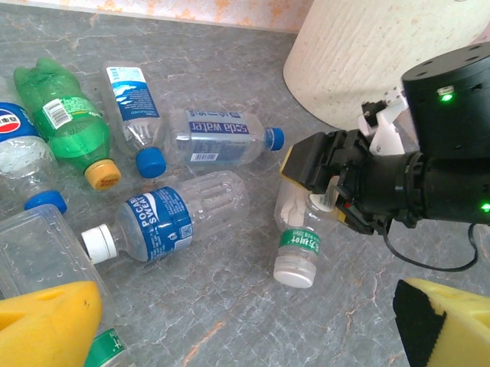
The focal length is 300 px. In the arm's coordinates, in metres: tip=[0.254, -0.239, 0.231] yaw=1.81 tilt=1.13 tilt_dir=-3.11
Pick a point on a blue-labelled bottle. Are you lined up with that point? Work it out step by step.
Blue-labelled bottle: at (157, 223)
Spot straight below the gripper: (148, 364)
Offset right in the image ≈ -0.019 m (measured in the arm's xy plane; from this camera angle, the point appears right of the landing spot)
Offset up in the image ≈ 0.100 m
Image right, in the arm's axes = (cos(yaw), sin(yaw)) = (cos(1.81), sin(1.81)) = (-0.237, 0.972)
Image up, in the arm's axes = (-sin(yaw), cos(yaw)) = (-0.972, -0.237)
Move = offset right · image right + offset up · image up = -0.019 · (-0.237, 0.972) + 0.100 · (-0.972, -0.237) = (-0.093, -0.042) m
Goal = tip + move = (0.254, -0.239) + (-0.093, -0.042) = (0.161, -0.281) m
Distance to move = √((-0.093)² + (-0.042)²) = 0.102 m
Lined up (within 0.02 m)? 0.102 ≥ 0.02, so no
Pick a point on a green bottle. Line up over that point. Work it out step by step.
Green bottle: at (69, 121)
Spot straight below the gripper: (148, 364)
Offset right in the image ≈ -0.118 m
Offset up in the image ≈ 0.192 m
Image right, in the arm's axes = (cos(yaw), sin(yaw)) = (cos(1.81), sin(1.81)) = (-0.237, 0.972)
Image up, in the arm's axes = (-sin(yaw), cos(yaw)) = (-0.972, -0.237)
Move = offset right · image right + offset up · image up = -0.118 · (-0.237, 0.972) + 0.192 · (-0.972, -0.237) = (-0.159, -0.160) m
Goal = tip + move = (0.254, -0.239) + (-0.159, -0.160) = (0.095, -0.399) m
Distance to move = √((-0.159)² + (-0.160)²) = 0.226 m
Lined up already (within 0.02 m)? 0.226 ≥ 0.02, so no
